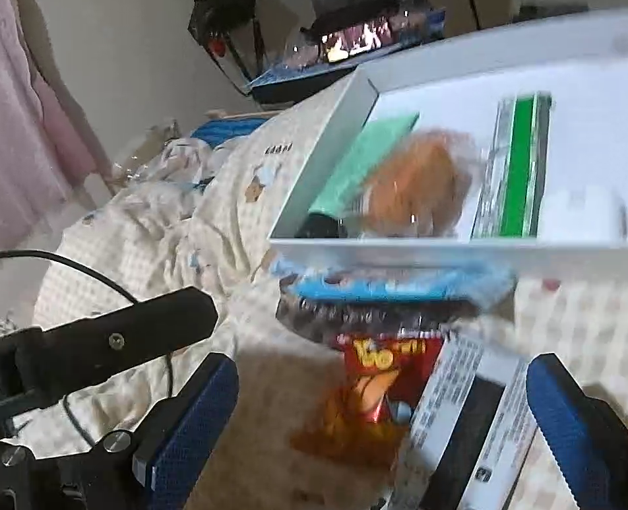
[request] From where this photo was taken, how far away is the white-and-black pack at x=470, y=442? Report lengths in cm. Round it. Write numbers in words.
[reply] thirteen centimetres
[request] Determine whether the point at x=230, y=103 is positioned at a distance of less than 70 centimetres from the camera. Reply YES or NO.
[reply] NO
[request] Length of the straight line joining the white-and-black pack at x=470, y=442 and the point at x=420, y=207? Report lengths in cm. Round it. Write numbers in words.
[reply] thirteen centimetres
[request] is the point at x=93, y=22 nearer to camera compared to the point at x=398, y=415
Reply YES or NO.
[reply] NO
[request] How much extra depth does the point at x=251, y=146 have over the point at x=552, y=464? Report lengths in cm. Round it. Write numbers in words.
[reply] thirty-nine centimetres
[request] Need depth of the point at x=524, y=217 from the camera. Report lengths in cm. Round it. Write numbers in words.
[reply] nineteen centimetres
